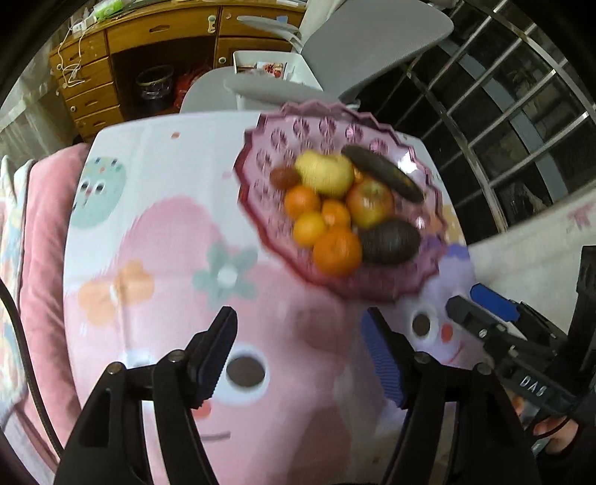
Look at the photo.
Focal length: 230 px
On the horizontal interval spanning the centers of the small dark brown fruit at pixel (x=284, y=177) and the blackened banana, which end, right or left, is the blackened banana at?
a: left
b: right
b
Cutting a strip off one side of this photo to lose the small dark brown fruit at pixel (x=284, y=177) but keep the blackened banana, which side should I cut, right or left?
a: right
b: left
b
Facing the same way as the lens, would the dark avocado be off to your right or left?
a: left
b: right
b
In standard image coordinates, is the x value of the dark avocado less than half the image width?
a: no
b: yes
a
